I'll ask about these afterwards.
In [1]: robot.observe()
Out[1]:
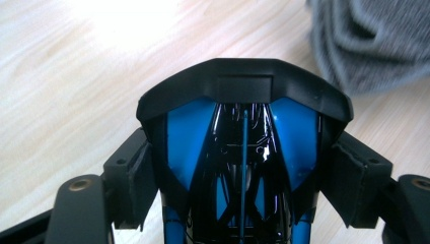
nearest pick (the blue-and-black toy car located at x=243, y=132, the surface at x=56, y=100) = blue-and-black toy car located at x=243, y=132
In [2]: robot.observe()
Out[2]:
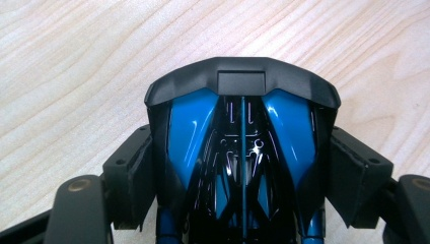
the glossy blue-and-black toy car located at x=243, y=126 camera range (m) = 0.074
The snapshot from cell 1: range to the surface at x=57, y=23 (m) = 0.231
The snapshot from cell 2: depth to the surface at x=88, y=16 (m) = 0.123
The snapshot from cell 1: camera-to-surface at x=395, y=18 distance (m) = 0.146
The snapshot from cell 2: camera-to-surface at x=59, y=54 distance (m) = 0.119
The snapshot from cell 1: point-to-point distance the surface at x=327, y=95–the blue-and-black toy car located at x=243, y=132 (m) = 0.028
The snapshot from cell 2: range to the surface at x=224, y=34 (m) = 0.124
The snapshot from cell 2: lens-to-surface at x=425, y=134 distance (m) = 0.117
